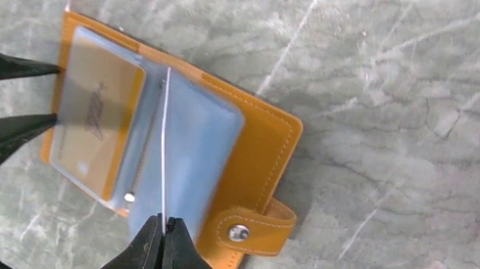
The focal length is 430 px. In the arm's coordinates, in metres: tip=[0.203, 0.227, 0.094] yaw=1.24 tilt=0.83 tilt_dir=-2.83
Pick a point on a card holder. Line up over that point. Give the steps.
Card holder: pixel (210, 110)
Where the gripper would land: (242, 184)
Gap right in the picture ≈ 0.001 m
Gap up in the picture ≈ 0.037 m
Picture right, in the arm's axes = (cos(yaw), sin(yaw)) = (cos(1.24), sin(1.24)) = (0.325, 0.946)
Picture up, in the arm's axes = (-sin(yaw), cos(yaw)) = (-0.946, 0.325)
Move = gap right × picture right + gap up × picture up = 0.001 × (0.325, 0.946) + 0.037 × (-0.946, 0.325) = (-0.035, 0.013) m
New position = tip + move = (0.203, 0.227) + (-0.035, 0.013) = (0.168, 0.240) m
Length of the move = √((-0.035)² + 0.013²) = 0.037 m
Lined up before moving (within 0.02 m)? 0.037 ≥ 0.02, so no
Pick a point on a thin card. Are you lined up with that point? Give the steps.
Thin card: pixel (103, 70)
Where the gripper would land: (242, 184)
Gap right in the picture ≈ -0.090 m
Gap up in the picture ≈ 0.052 m
Picture right, in the arm's axes = (cos(yaw), sin(yaw)) = (cos(1.24), sin(1.24)) = (0.325, 0.946)
Picture up, in the arm's axes = (-sin(yaw), cos(yaw)) = (-0.946, 0.325)
Move = gap right × picture right + gap up × picture up = -0.090 × (0.325, 0.946) + 0.052 × (-0.946, 0.325) = (-0.078, -0.068) m
New position = tip + move = (0.203, 0.227) + (-0.078, -0.068) = (0.125, 0.159) m
Length of the move = √((-0.078)² + (-0.068)²) = 0.103 m
Lined up (within 0.02 m)? 0.103 ≥ 0.02, so no
